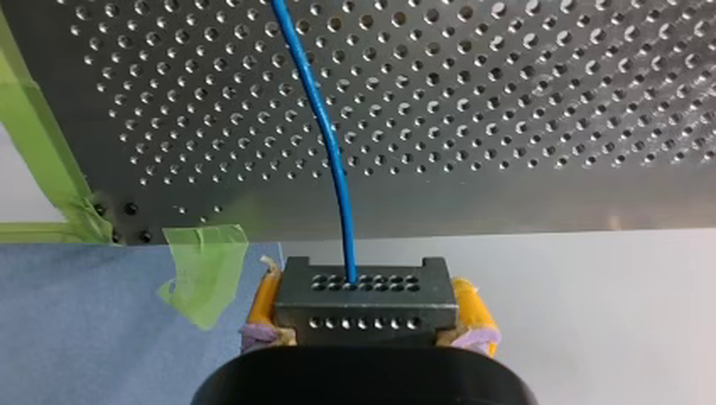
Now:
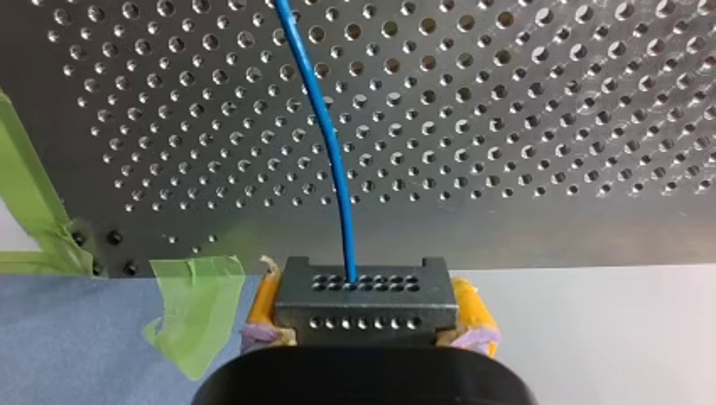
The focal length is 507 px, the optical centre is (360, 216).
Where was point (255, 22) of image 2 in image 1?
[250, 17]
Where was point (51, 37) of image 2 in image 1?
[74, 31]
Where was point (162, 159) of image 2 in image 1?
[172, 137]
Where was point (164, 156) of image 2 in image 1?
[173, 134]
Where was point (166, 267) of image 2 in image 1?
[177, 235]
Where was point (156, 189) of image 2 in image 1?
[167, 165]
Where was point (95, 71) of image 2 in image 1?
[112, 60]
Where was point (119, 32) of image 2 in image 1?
[132, 26]
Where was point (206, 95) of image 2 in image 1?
[209, 80]
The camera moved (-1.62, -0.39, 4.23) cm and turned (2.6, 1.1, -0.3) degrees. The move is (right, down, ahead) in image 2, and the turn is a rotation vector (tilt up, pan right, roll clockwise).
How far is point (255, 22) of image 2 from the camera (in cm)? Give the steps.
Match in image 1: (250, 17)
Lens distortion: small
Corrected for the turn = (250, 17) rotated by (-2.6, -1.1, 0.3) degrees = (243, 42)
Shift in y = 42 − 22 = 20 px
Pixels from centre = 42 − 216 = -174 px
Depth = (focal length × move down − pixels from centre × move ahead) / shift = (507 × (-0.39) − (-174) × 4.23) / 20 = (-197.73 − (-736.02)) / 20 = 538.29 / 20 = 26.9 cm
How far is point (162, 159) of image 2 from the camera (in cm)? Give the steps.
Match in image 1: (172, 137)
Lens distortion: small
Corrected for the turn = (172, 137) rotated by (-2.6, -1.1, 0.3) degrees = (162, 159)
Shift in x = 162 − 162 = 0 px, too small to triangulate
Depth ≈ 33.6 cm
